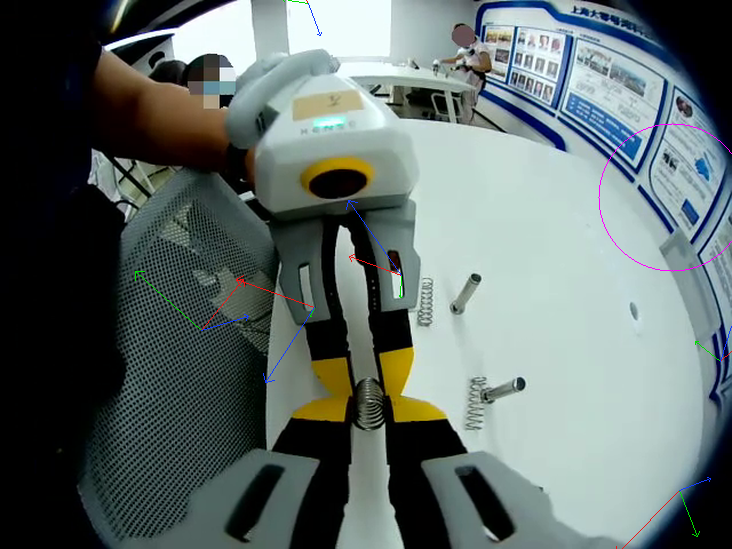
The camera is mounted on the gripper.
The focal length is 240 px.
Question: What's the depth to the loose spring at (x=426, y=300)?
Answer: 0.255 metres.

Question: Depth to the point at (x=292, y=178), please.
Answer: 0.081 metres.

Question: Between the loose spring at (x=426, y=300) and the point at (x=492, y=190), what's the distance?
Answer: 0.283 metres.

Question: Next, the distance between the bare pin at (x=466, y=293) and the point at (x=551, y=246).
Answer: 0.236 metres.

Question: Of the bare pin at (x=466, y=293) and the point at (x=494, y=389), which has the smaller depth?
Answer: The point at (x=494, y=389).

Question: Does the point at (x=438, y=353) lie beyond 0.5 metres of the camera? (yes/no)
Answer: No.

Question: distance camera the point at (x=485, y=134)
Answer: 0.577 metres.

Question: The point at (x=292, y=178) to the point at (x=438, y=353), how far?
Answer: 0.201 metres.

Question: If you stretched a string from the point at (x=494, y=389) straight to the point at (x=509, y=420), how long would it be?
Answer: 0.047 metres.

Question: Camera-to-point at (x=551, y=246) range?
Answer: 0.311 metres.

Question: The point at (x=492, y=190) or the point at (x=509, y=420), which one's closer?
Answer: The point at (x=509, y=420).

